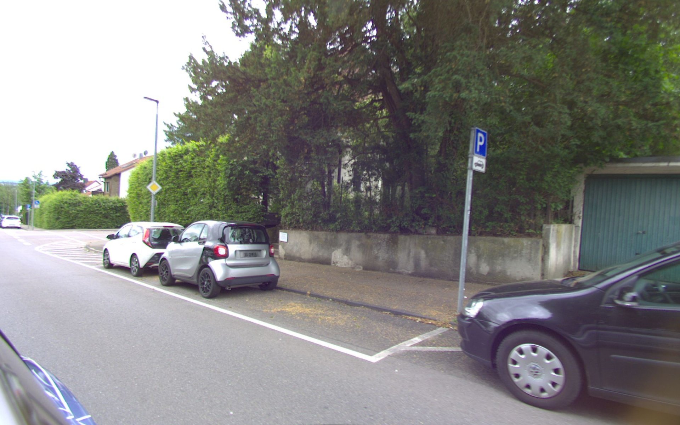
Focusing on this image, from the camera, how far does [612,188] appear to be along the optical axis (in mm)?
8505

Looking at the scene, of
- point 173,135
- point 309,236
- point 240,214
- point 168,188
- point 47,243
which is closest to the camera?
point 309,236

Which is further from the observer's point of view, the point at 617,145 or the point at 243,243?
the point at 617,145

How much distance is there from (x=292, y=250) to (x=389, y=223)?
12.4ft

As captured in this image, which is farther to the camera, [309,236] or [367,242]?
[309,236]

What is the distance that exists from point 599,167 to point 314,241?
7832 mm

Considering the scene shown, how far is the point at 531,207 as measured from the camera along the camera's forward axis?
7244mm

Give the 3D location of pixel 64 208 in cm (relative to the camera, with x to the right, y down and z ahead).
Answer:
(-2842, -28, 3714)

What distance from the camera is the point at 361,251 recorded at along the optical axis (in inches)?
398

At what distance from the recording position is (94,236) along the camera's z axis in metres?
31.3

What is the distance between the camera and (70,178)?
3043 inches

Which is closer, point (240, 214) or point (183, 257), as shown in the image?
point (183, 257)

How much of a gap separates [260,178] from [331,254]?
4.46 metres

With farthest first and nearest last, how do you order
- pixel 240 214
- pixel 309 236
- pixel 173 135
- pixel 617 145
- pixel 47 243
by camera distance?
pixel 173 135 → pixel 47 243 → pixel 240 214 → pixel 309 236 → pixel 617 145

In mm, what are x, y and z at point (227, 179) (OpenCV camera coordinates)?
(-4184, -1199, 13776)

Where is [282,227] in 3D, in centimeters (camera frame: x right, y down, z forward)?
(-209, 62, 1425)

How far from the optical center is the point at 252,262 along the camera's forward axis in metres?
7.32

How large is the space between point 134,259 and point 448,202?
817cm

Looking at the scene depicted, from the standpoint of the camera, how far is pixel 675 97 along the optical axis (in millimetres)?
6077

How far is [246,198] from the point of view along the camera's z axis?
13.8 meters

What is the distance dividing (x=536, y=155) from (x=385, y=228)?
13.5ft

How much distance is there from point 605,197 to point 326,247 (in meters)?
7.43

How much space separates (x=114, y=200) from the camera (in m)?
38.8
